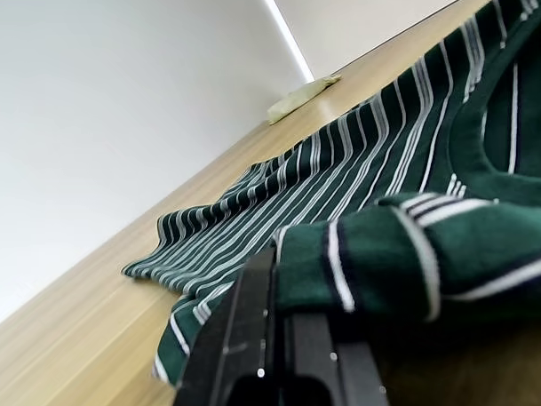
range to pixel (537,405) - 7 cm.
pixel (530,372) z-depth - 7 cm.
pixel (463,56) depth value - 21 cm.
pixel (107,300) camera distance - 31 cm.
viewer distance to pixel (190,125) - 75 cm.
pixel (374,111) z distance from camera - 25 cm.
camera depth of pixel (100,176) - 60 cm.
